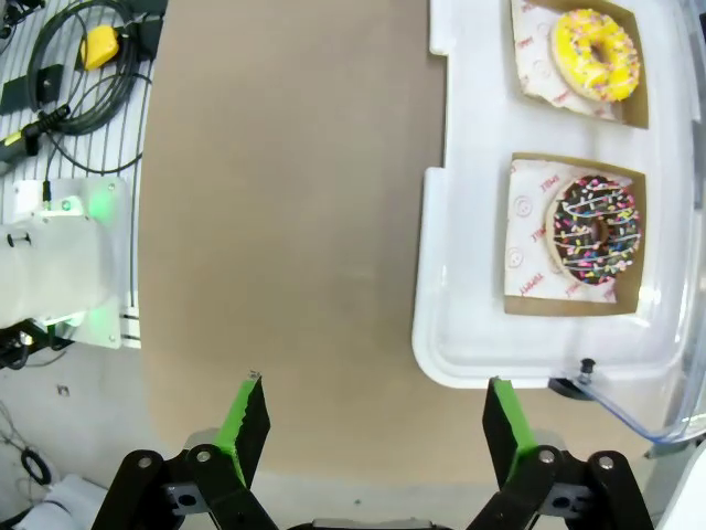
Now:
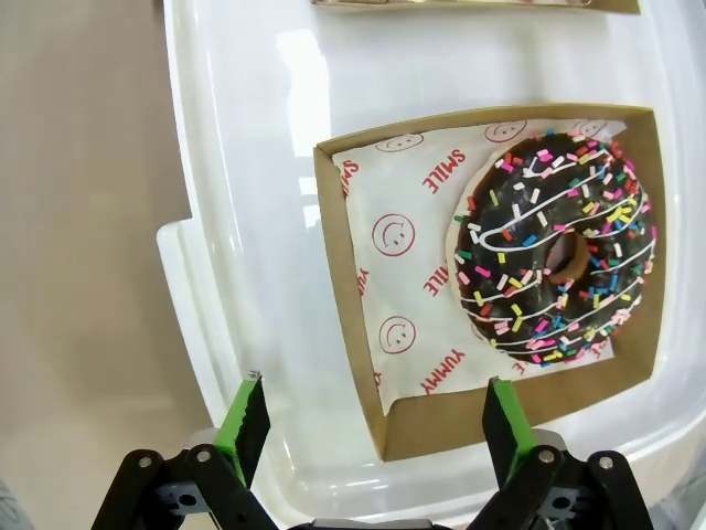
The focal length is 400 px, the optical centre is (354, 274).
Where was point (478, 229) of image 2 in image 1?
[566, 204]
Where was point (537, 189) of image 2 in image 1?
[591, 194]
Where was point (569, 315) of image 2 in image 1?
[598, 253]
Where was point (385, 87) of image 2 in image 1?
[531, 139]
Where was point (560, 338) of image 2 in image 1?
[594, 264]
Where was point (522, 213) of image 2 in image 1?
[584, 202]
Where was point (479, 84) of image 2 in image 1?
[569, 148]
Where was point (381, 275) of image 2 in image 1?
[514, 224]
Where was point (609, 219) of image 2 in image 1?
[618, 215]
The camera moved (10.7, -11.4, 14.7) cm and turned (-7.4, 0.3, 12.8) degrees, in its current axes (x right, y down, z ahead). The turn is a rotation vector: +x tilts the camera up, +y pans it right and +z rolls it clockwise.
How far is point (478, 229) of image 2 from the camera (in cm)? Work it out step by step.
Same point in image 1: (566, 204)
Lens distortion: too large to triangulate
Depth ≈ 13.3 cm
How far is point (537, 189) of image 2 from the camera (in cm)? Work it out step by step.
Same point in image 1: (591, 194)
Lens distortion: too large to triangulate
Depth ≈ 12.7 cm
